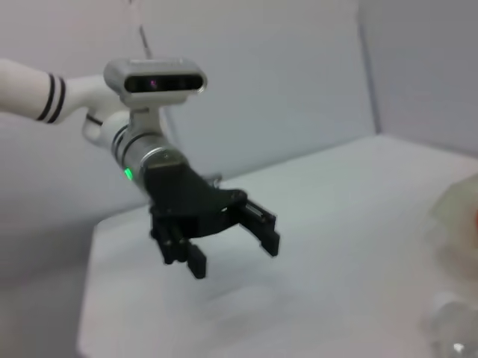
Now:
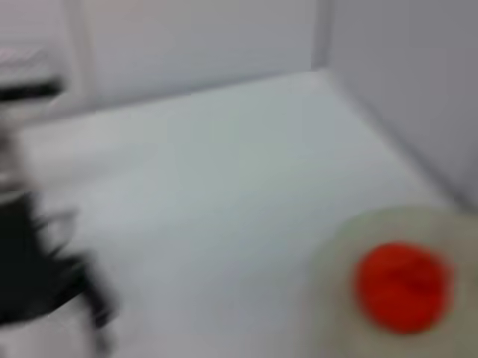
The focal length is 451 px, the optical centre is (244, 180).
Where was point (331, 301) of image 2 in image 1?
[433, 270]
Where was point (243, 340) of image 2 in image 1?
[356, 308]
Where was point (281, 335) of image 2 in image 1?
[392, 299]
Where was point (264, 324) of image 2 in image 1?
[373, 295]
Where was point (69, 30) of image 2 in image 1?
hidden
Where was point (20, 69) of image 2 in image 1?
[116, 174]
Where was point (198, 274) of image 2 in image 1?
[298, 275]
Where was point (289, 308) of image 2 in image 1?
[394, 281]
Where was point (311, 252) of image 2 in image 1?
[401, 244]
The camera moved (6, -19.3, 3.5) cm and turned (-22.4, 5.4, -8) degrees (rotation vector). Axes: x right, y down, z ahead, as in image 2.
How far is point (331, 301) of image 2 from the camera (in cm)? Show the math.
In image 1: (433, 270)
Lens distortion: small
Corrected for the turn = (433, 270) rotated by (22.4, -5.4, 8) degrees = (381, 114)
Parallax in y = 114 − 301 = -187 px
Pixels from centre = 114 − 180 = -66 px
Depth = (focal length × move down − pixels from centre × move ahead) / parallax = (451 × (-19.3) − (-66) × 3.5) / (-187) = (-8704.3 − (-231)) / (-187) = -8473.3 / (-187) = 45.3 cm
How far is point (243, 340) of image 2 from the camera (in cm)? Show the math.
In image 1: (356, 308)
Lens distortion: small
Corrected for the turn = (356, 308) rotated by (22.4, -5.4, 8) degrees = (302, 139)
Parallax in y = 139 − 340 = -201 px
Pixels from centre = 139 − 180 = -41 px
Depth = (focal length × move down − pixels from centre × move ahead) / parallax = (451 × (-19.3) − (-41) × 3.5) / (-201) = (-8704.3 − (-143.5)) / (-201) = -8560.8 / (-201) = 42.6 cm
